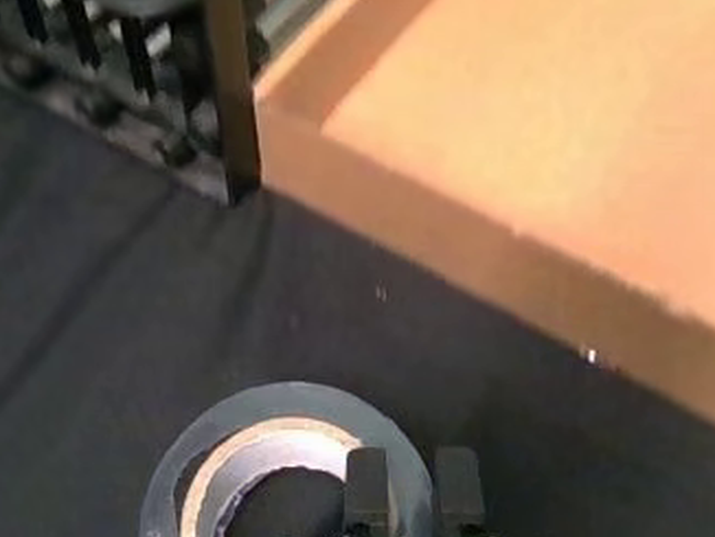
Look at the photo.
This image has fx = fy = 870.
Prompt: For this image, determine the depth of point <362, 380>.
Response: 23.7 centimetres

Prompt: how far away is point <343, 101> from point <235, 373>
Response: 10.6 centimetres

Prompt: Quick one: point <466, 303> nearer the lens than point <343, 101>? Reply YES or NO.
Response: YES

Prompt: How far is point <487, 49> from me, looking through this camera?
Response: 30.9 centimetres

